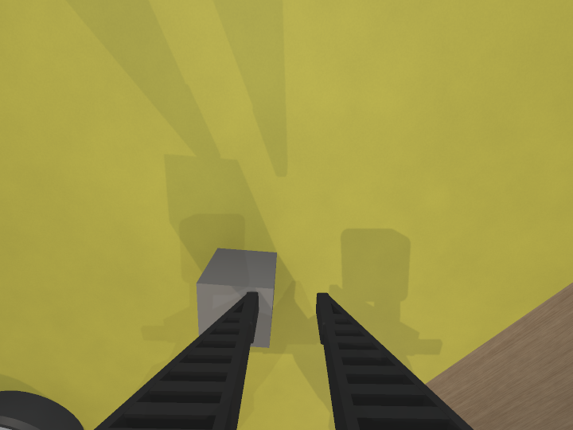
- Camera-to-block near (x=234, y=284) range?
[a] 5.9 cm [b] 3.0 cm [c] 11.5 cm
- c
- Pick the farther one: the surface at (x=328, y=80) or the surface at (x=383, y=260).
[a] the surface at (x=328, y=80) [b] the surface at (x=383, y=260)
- b
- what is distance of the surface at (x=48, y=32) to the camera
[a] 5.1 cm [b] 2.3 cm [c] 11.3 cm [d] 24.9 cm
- c
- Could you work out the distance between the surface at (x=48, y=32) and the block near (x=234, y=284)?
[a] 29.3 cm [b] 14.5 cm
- b
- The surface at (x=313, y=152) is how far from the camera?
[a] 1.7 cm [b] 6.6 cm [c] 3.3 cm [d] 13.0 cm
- d
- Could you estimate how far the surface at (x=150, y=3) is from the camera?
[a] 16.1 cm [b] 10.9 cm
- b
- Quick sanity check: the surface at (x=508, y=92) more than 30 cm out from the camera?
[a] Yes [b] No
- b
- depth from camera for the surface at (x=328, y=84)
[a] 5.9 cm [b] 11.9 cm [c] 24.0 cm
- b
